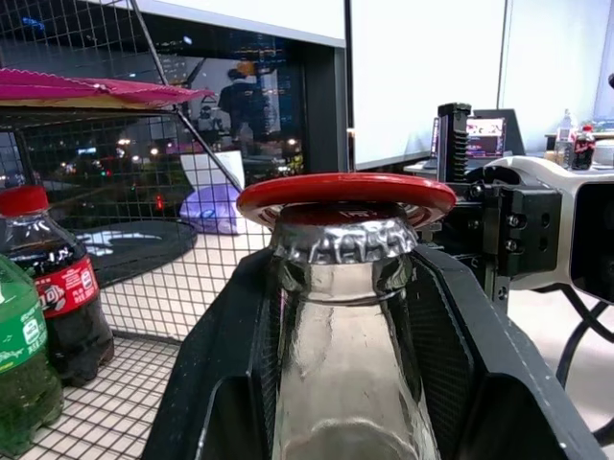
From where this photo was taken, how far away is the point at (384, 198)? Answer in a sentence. From the lens, the point at (384, 198) is about 7.0 centimetres away.
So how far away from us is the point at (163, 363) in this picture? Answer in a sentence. In camera coordinates, the point at (163, 363) has a depth of 32.9 centimetres.
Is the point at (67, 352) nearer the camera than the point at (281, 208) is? No
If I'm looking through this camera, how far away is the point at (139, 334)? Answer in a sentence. Measured from the camera, the point at (139, 334) is 36.7 centimetres away.
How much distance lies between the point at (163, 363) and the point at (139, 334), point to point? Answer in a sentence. The direct distance between the point at (163, 363) and the point at (139, 334) works out to 5.6 centimetres.
